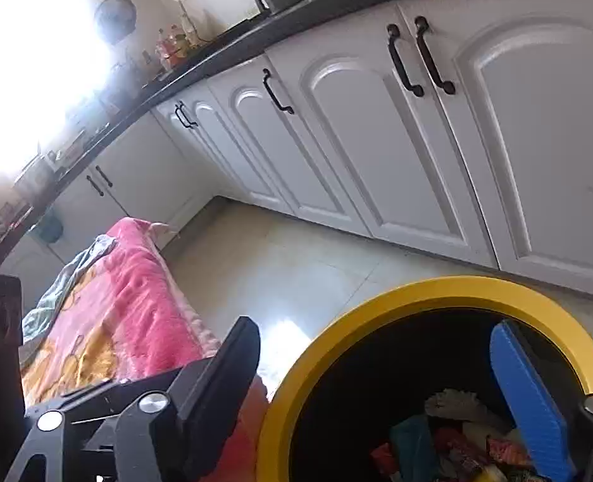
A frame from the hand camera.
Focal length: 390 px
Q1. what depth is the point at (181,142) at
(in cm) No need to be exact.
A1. 181

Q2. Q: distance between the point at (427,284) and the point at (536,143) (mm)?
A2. 316

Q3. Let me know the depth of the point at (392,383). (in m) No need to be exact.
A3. 0.38

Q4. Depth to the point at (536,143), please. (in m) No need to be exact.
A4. 0.46

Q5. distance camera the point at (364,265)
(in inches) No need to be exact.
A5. 47

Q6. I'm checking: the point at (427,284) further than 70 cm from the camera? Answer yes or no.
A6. no

